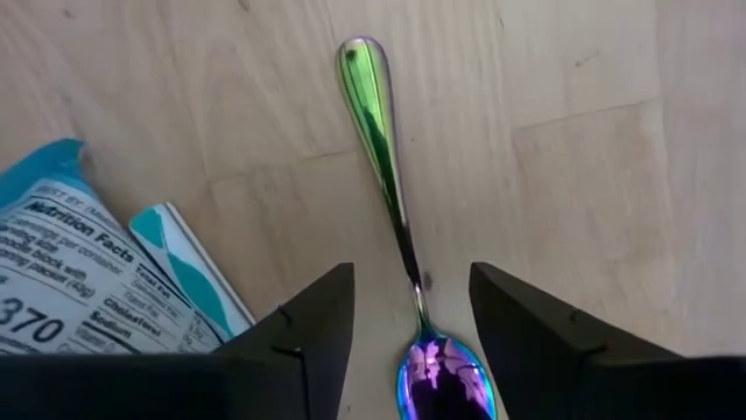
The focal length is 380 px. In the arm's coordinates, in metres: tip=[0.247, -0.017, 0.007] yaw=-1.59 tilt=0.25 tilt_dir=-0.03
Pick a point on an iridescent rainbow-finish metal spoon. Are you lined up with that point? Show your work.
Iridescent rainbow-finish metal spoon: at (391, 175)
Spot straight below the gripper: (408, 267)
Error right in the image ≈ -0.006 m
Error up in the image ≈ 0.029 m
Image right, in the arm's axes = (cos(yaw), sin(yaw)) = (cos(-1.59), sin(-1.59)) = (-0.019, -1.000)
Image up, in the arm's axes = (-sin(yaw), cos(yaw)) = (1.000, -0.019)
Move = error right × image right + error up × image up = -0.006 × (-0.019, -1.000) + 0.029 × (1.000, -0.019) = (0.029, 0.005) m
Goal = tip + move = (0.247, -0.017) + (0.029, 0.005) = (0.276, -0.012) m
Length of the move = √(0.029² + 0.005²) = 0.029 m
Lined up (within 0.02 m)? 0.029 ≥ 0.02, so no
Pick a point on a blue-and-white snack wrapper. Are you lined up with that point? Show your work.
Blue-and-white snack wrapper: at (81, 274)
Spot straight below the gripper: (408, 267)
Error right in the image ≈ -0.081 m
Error up in the image ≈ 0.006 m
Image right, in the arm's axes = (cos(yaw), sin(yaw)) = (cos(-1.59), sin(-1.59)) = (-0.019, -1.000)
Image up, in the arm's axes = (-sin(yaw), cos(yaw)) = (1.000, -0.019)
Move = error right × image right + error up × image up = -0.081 × (-0.019, -1.000) + 0.006 × (1.000, -0.019) = (0.008, 0.081) m
Goal = tip + move = (0.247, -0.017) + (0.008, 0.081) = (0.255, 0.064) m
Length of the move = √(0.008² + 0.081²) = 0.081 m
Lined up (within 0.02 m)? 0.081 ≥ 0.02, so no
